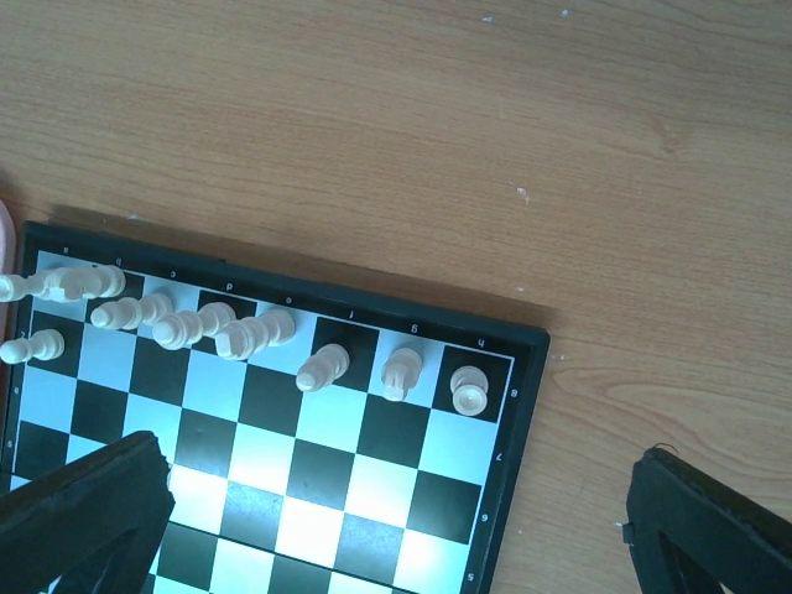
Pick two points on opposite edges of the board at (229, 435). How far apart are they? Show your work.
Real size ≈ 27.6 cm
Endpoints: (9, 388), (510, 496)
Size in pixels = √((510 − 9)² + (496 − 388)²) = 513 px
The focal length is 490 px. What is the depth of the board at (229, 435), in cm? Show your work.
Depth = focal length × real size / size in pixels = 490 × 27.6 / 513 = 26.4 cm
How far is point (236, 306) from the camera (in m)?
0.24
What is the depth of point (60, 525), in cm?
6.5
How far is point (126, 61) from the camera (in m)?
0.26
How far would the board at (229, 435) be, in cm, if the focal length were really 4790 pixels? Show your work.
Depth = focal length × real size / size in pixels = 4790 × 27.6 / 513 = 257.7 cm
